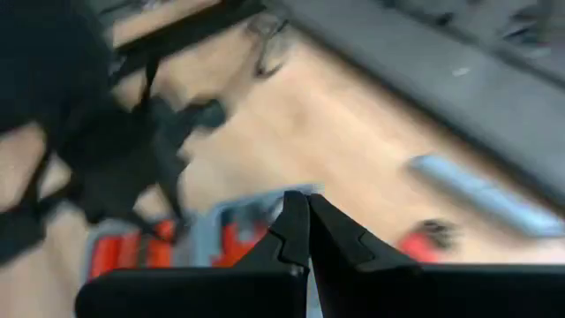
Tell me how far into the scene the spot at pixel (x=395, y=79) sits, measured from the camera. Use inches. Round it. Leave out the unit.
17

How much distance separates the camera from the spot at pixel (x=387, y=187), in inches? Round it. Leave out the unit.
13

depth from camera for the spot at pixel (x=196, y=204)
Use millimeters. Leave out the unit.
333

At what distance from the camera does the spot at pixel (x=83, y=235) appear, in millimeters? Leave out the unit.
321

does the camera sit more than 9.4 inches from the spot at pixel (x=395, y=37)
Yes

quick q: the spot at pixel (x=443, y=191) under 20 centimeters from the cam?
No

